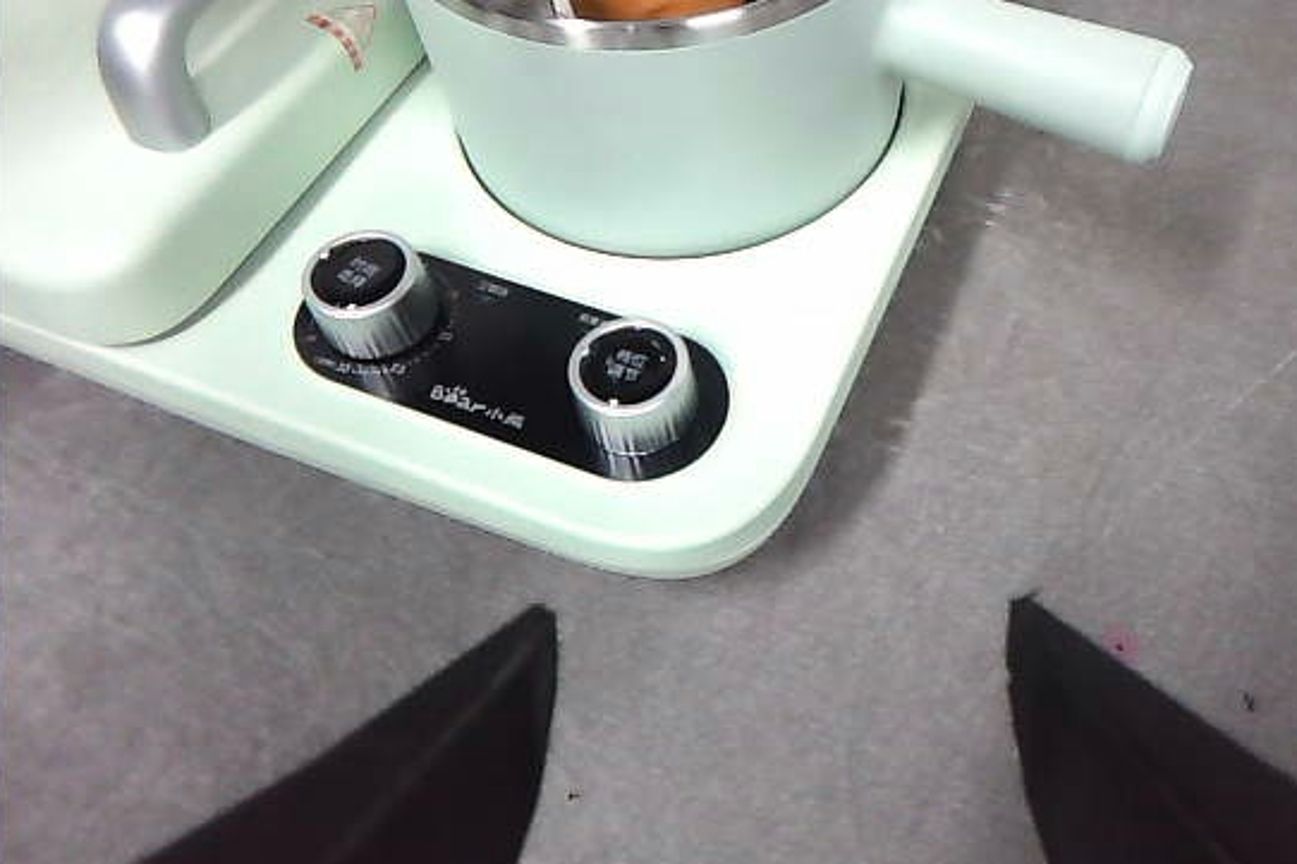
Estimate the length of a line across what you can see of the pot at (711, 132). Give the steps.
Physical span ≈ 19.4 cm
Opposite edges: (419, 32), (1123, 32)
Span in the image = 1123 - 419 = 704 px
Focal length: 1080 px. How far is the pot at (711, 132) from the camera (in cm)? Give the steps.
Distance from the camera = focal length * physical span / span in the image = 1080 * 19.4 / 704 = 29.8 cm
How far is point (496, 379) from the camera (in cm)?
31.2
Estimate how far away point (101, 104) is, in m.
0.330
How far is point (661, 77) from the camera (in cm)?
27.8
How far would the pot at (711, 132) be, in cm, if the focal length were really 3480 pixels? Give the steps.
Distance from the camera = focal length * physical span / span in the image = 3480 * 19.4 / 704 = 95.9 cm
